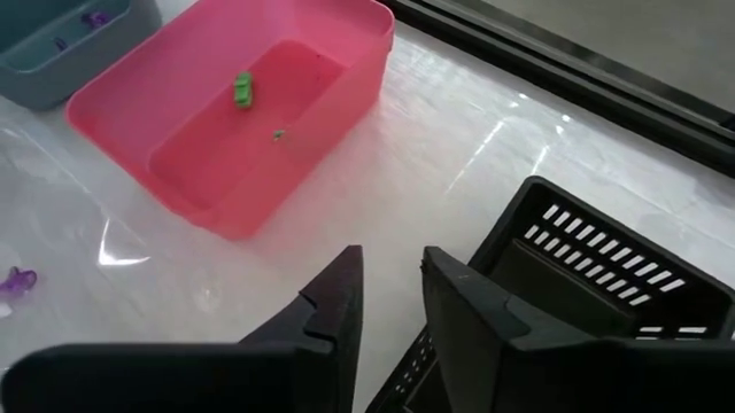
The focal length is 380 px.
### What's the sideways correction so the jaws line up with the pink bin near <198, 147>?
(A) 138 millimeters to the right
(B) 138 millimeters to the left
B

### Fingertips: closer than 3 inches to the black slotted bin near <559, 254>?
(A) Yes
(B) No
B

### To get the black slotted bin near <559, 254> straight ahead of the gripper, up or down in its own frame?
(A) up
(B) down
B

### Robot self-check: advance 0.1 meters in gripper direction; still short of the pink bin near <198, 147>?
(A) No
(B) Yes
B

